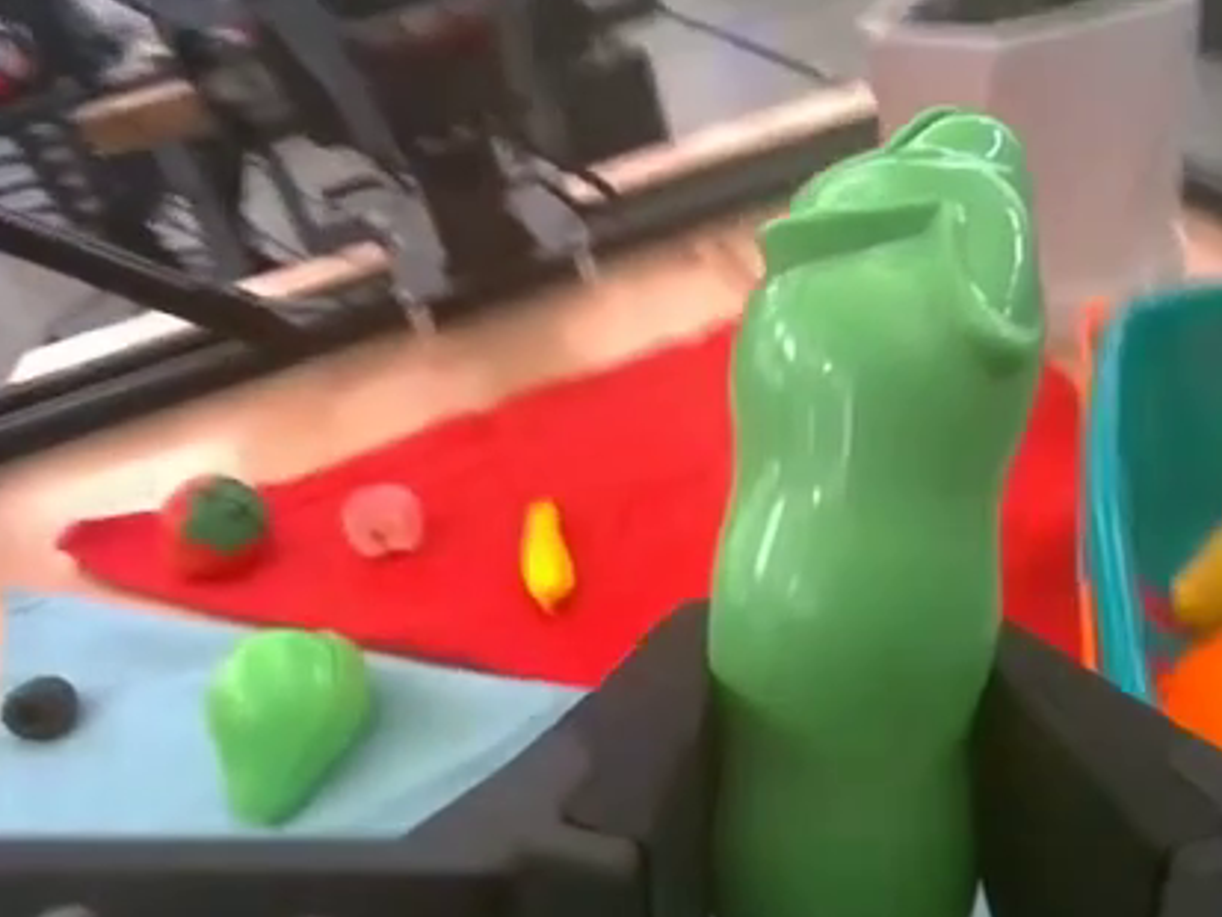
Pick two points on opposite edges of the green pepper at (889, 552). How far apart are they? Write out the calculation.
Real size ≈ 2.6 cm
Edge pixels: (723, 531), (999, 566)
Size in the image = √((999 − 723)² + (566 − 531)²) = 278 px
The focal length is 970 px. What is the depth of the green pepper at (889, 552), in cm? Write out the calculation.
Distance from the camera = focal length × real size ÷ size in the image = 970 × 2.6 ÷ 278 = 9.1 cm
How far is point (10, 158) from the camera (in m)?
1.658
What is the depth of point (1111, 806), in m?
0.069
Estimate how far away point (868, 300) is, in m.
0.084
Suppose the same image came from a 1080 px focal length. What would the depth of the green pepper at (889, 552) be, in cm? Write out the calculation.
Distance from the camera = focal length × real size ÷ size in the image = 1080 × 2.6 ÷ 278 = 10.1 cm
